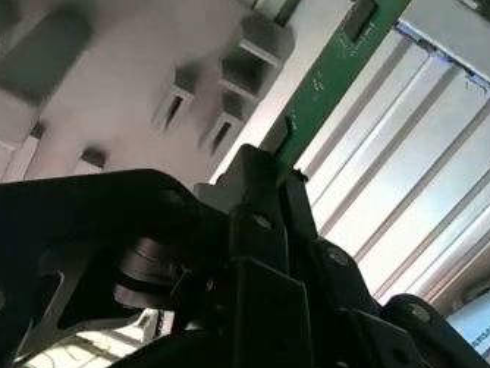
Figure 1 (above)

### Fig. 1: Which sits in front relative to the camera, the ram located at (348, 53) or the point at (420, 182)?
the ram located at (348, 53)

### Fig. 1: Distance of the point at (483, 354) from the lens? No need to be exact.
approx. 48 cm

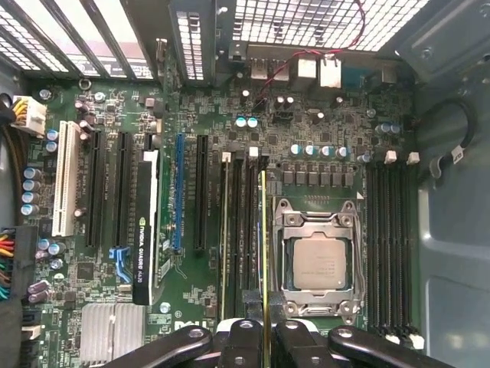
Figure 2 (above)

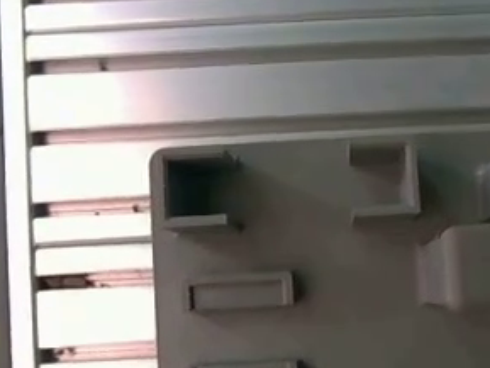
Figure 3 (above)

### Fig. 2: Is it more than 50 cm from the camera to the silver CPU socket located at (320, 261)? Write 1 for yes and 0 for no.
0

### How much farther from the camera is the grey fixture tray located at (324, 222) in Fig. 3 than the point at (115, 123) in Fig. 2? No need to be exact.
12 cm

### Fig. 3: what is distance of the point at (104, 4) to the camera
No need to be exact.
approx. 40 cm

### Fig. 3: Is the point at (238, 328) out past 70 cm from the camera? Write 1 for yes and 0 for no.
0

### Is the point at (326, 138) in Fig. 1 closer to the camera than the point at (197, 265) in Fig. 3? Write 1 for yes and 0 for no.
0

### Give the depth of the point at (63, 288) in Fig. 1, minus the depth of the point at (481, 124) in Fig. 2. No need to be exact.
-11 cm

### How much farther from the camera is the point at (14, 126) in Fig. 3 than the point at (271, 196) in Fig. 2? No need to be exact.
15 cm

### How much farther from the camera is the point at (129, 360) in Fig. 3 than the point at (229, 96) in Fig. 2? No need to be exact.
12 cm

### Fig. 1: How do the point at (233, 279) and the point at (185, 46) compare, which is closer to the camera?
the point at (233, 279)

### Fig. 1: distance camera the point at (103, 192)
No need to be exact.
approx. 11 cm

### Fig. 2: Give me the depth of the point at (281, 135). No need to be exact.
approx. 26 cm

